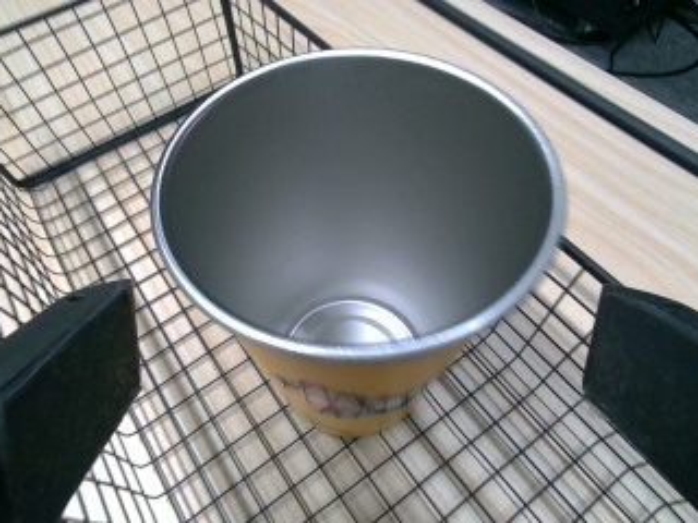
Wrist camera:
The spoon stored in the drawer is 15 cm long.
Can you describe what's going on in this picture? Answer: A metal cup with a yellow outside and a shiny silver rim stands in a black wire basket, seen from above. The basket rests on a light wood-grain surface, and two dark gripper fingers reach in from the left and right edges. Some dark cables are visible in the top right corner.
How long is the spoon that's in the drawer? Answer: The spoon in the drawer is 15 cm long.
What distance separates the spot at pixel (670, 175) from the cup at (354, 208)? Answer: 7 inches
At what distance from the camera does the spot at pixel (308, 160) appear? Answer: 6 inches
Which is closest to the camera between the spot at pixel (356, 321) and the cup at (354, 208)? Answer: The cup at (354, 208)
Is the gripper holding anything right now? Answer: No, nothing is between its fingertips' grasp yet
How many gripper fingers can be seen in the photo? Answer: Two
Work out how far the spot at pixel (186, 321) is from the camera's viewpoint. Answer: 8 inches
